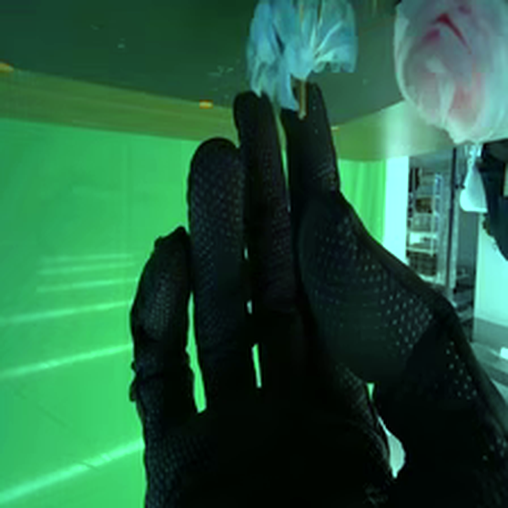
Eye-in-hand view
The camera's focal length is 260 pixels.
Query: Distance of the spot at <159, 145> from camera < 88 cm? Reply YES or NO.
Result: YES
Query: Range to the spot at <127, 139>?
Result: ~35.0 cm
